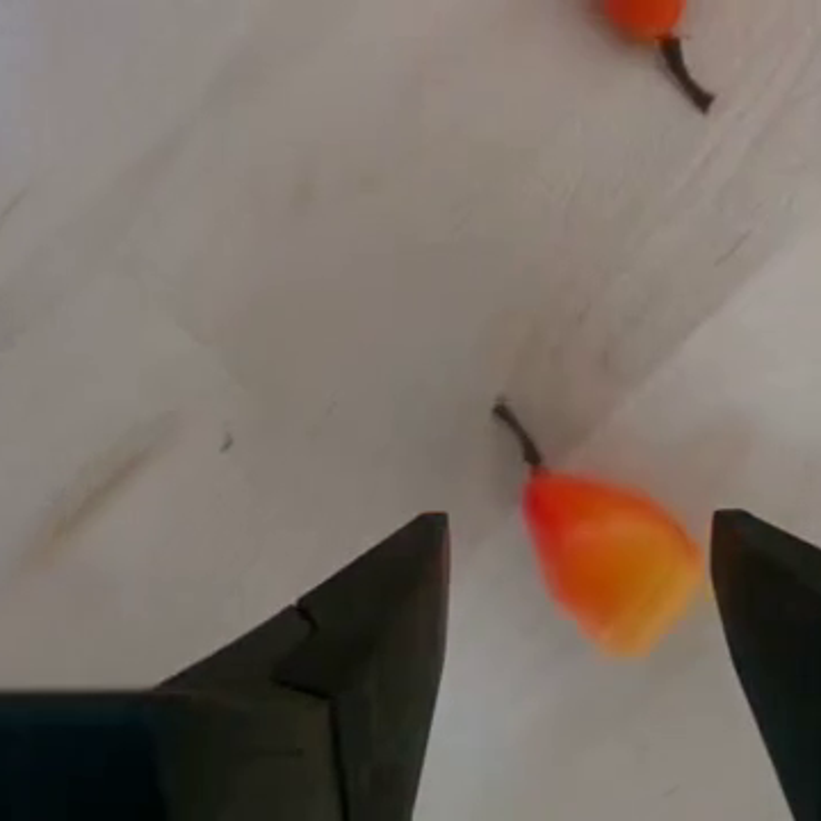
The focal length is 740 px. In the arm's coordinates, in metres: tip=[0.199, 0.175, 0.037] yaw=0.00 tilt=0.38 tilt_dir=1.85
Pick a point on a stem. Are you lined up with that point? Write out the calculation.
Stem: pixel (530, 448)
Where the gripper would land: (580, 515)
Gap right in the picture ≈ -0.010 m
Gap up in the picture ≈ 0.012 m
Picture right, in the arm's axes = (cos(yaw), sin(yaw)) = (cos(0.00), sin(0.00)) = (1.000, 0.000)
Picture up, in the arm's axes = (-sin(yaw), cos(yaw)) = (0.000, 1.000)
Move = gap right × picture right + gap up × picture up = -0.010 × (1.000, 0.000) + 0.012 × (0.000, 1.000) = (-0.010, 0.012) m
Goal = tip + move = (0.199, 0.175) + (-0.010, 0.012) = (0.189, 0.187) m
Length of the move = √((-0.010)² + 0.012²) = 0.016 m
Lined up (within 0.02 m)? 0.016 < 0.02, so yes
